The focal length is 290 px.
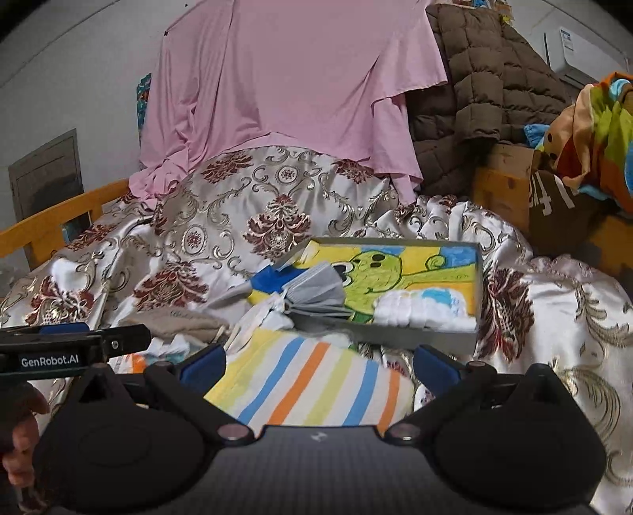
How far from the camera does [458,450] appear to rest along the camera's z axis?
0.149ft

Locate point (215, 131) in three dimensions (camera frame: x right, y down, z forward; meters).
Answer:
(-0.421, -0.576, 1.031)

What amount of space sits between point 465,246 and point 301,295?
0.309 meters

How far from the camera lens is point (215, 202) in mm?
684

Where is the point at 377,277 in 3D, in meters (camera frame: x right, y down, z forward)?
(0.097, 0.004, 0.491)

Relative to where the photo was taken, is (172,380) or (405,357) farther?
(405,357)

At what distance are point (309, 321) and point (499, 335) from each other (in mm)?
241

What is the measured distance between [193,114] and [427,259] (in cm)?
109.3

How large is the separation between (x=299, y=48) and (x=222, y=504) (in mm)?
1271

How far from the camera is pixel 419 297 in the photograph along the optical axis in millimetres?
329

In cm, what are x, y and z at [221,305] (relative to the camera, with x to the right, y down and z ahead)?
(-14.2, 4.4, 40.4)

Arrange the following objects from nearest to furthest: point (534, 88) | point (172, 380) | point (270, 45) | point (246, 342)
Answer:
point (172, 380) → point (246, 342) → point (534, 88) → point (270, 45)

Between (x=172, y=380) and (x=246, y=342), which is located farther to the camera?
(x=246, y=342)

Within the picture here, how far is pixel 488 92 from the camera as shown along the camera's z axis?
507 mm

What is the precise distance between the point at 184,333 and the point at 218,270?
1.100 feet

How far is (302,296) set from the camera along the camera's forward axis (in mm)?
374

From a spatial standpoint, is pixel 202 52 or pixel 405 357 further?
pixel 202 52

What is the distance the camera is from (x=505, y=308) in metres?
0.339

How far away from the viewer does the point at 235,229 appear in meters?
0.664

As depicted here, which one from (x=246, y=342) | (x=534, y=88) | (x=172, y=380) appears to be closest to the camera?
(x=172, y=380)

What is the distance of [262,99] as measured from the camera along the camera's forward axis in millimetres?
959

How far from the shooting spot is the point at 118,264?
0.439 meters

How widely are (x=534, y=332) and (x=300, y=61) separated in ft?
3.809
